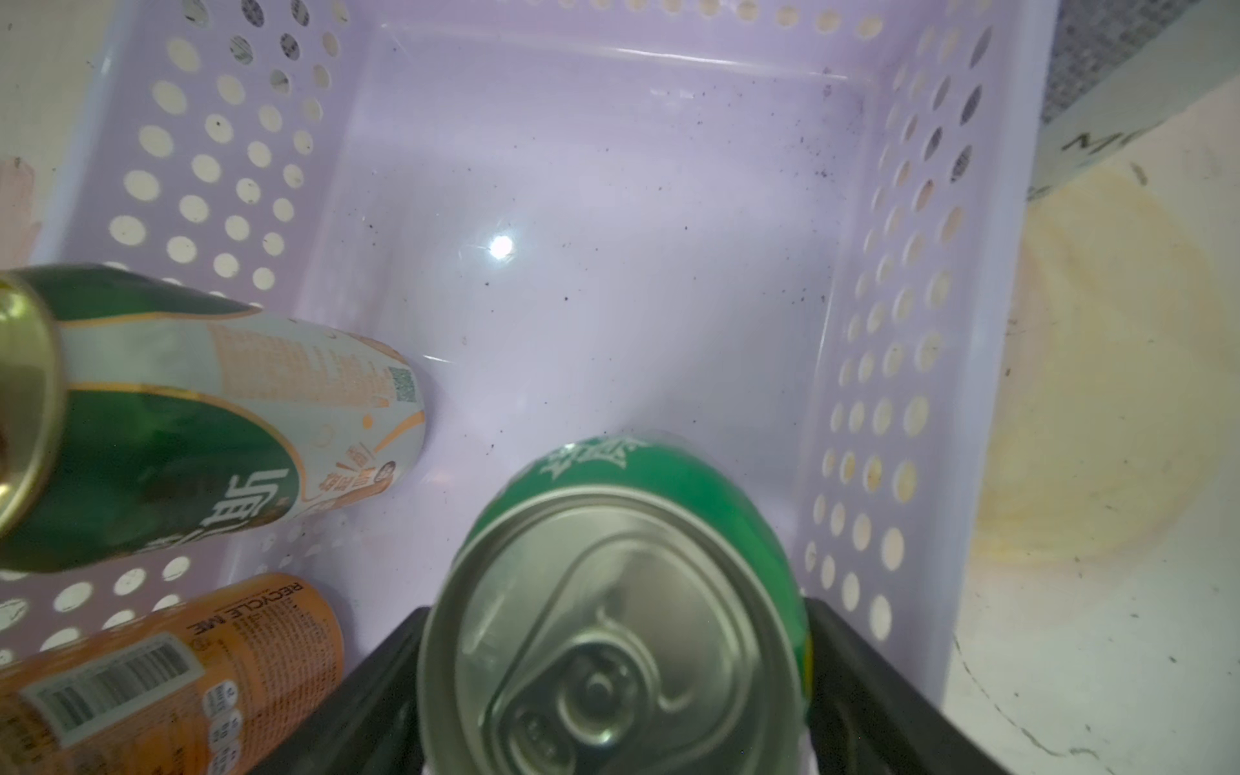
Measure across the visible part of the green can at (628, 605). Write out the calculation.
Physical span: about 5.8 cm
Edge pixels: (435, 605), (803, 605)
Apparent span = 803 - 435 = 368 px
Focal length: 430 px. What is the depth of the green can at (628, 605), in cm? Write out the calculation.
Distance = focal length * physical span / apparent span = 430 * 5.8 / 368 = 6.8 cm
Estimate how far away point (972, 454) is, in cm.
8.6
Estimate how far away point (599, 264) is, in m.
0.188
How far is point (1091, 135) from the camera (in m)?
0.122
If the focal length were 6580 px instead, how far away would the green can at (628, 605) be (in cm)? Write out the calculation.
Distance = focal length * physical span / apparent span = 6580 * 5.8 / 368 = 103.7 cm
